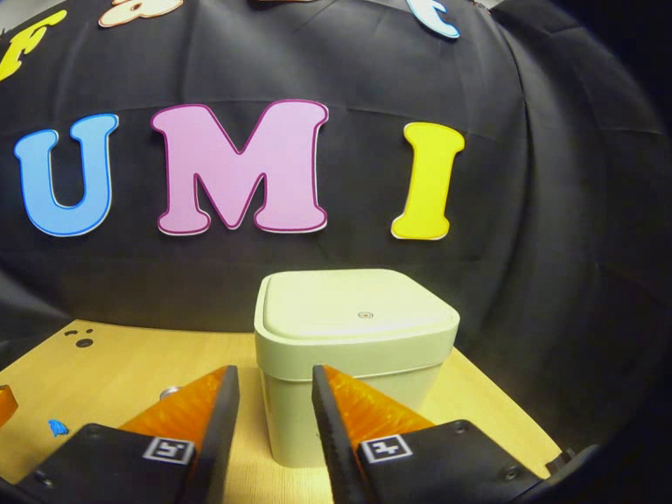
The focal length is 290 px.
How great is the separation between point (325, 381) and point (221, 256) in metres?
0.491

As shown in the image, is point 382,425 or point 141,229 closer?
point 382,425

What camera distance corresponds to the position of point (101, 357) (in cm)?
45.0

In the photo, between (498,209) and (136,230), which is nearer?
(136,230)

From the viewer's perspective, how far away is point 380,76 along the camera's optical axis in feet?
1.561

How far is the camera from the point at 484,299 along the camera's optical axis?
2.500 feet

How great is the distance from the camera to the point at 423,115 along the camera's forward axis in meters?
0.525

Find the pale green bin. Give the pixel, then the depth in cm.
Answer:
[356,345], 21.6 cm

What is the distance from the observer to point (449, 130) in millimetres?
545

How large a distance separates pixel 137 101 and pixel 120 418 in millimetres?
692

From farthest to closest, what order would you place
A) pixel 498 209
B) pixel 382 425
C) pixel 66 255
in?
pixel 498 209
pixel 66 255
pixel 382 425

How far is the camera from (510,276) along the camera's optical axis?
0.719 metres

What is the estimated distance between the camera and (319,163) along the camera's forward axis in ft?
1.703

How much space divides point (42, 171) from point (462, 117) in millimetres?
967

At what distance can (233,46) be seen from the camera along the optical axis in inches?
15.15

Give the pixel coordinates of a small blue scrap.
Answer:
(59, 426)

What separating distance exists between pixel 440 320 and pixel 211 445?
8.76 inches

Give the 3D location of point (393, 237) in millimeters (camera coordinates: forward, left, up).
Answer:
(619, -129, 35)

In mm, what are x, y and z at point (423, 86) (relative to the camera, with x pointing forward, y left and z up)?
(500, -218, 403)
